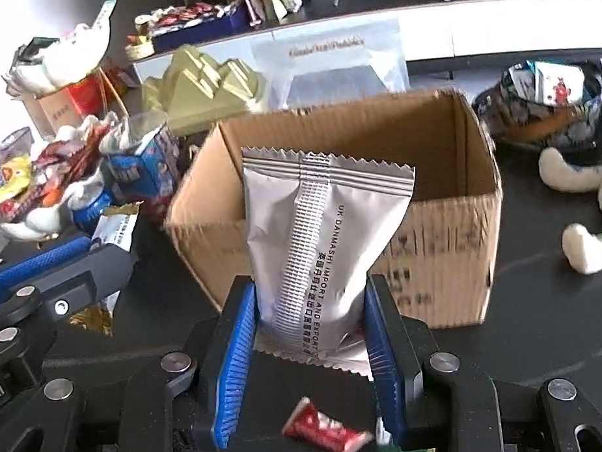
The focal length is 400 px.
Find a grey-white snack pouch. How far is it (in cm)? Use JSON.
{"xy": [323, 216], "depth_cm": 10.8}
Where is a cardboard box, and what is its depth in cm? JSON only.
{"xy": [438, 263], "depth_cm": 26.4}
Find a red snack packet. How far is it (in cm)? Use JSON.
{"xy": [304, 424], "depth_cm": 26.1}
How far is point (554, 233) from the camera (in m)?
0.362
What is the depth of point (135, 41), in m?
1.537
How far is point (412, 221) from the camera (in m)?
0.243
